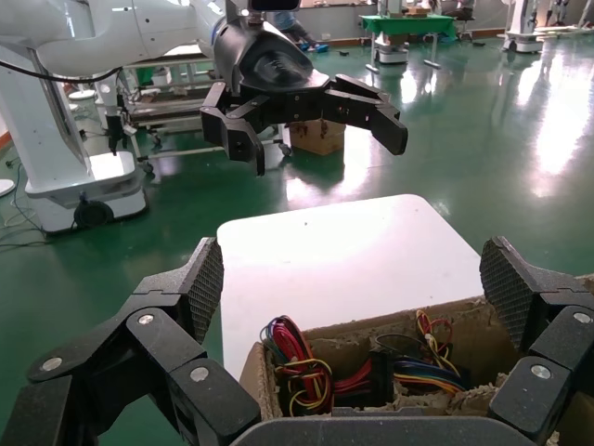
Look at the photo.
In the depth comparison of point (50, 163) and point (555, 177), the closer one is point (50, 163).
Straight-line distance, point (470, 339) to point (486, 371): 5 centimeters.
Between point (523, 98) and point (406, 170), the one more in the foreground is point (406, 170).
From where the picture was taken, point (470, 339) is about 41 centimeters away.
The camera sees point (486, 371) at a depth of 43 centimeters.
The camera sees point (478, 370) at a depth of 43 centimeters.
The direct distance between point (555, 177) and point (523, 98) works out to 150 centimeters.
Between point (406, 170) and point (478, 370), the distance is 203 centimeters.
